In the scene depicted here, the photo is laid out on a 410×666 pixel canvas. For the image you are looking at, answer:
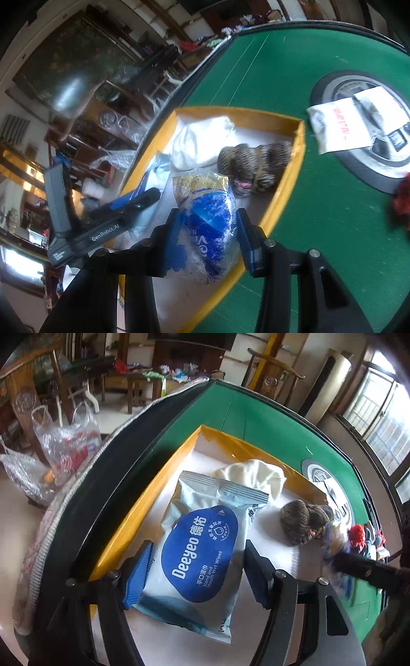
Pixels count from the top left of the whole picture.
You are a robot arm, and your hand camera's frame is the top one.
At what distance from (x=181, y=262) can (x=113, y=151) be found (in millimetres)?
729

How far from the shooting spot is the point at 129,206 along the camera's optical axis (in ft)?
0.437

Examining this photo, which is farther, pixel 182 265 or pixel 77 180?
pixel 77 180

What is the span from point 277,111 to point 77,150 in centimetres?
286.7

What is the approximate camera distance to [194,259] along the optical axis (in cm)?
10.1

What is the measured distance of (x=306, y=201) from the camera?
12.9 cm

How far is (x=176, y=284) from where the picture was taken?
0.156 meters

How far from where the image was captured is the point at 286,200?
0.139 m

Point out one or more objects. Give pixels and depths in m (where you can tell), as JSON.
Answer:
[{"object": "blue-and-white tissue packet", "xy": [207, 218], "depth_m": 0.102}, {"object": "round emblem", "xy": [369, 159]}, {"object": "white sachet", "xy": [338, 125], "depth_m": 0.132}, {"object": "green table", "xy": [320, 205], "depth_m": 0.120}]

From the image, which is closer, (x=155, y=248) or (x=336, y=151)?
(x=155, y=248)

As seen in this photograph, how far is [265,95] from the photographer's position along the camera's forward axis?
21.6 centimetres

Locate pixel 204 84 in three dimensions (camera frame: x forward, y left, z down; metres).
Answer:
(0.333, 0.003, -0.209)

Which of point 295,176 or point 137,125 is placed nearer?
point 295,176

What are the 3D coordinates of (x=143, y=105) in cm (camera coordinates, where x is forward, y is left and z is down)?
(77.4, 34.3, -36.9)

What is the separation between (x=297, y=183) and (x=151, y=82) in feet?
5.832

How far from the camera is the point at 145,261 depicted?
2.52 inches

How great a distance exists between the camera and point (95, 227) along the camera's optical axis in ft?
0.341

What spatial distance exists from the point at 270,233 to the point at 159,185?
13.6 centimetres
